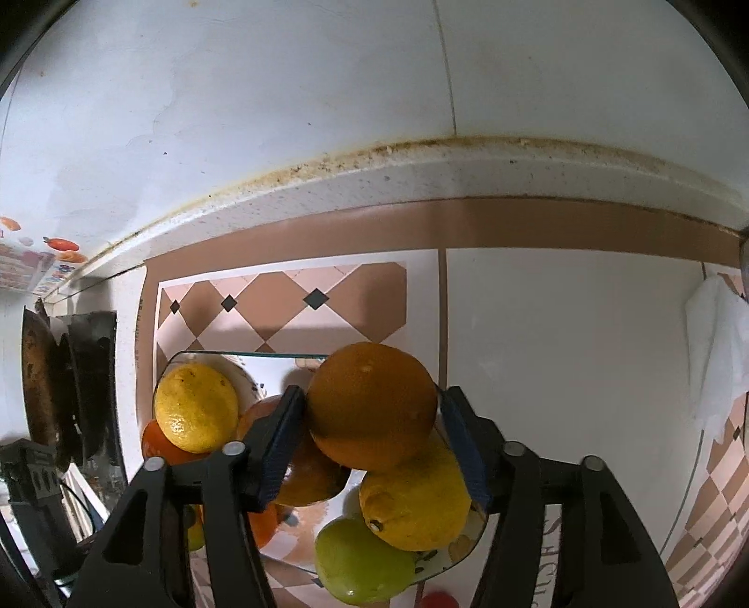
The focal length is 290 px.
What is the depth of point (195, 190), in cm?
16.6
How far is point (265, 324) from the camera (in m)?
0.199
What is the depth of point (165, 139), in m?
0.105
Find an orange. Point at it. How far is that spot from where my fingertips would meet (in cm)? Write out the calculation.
Where the fingertips would meet: pixel (375, 397), depth ≈ 12.9 cm
Orange: pixel (372, 405), depth ≈ 9.4 cm
Forward = object depth - fingertip depth = 9.4 - 12.9 = -3.5 cm
Right of the fingertips ≈ -0.1 cm
Down from the fingertips ≈ -0.7 cm
Distance = √(forward² + right² + down²) = √((-3.5)² + (-0.1)² + (-0.7)²) = 3.6 cm
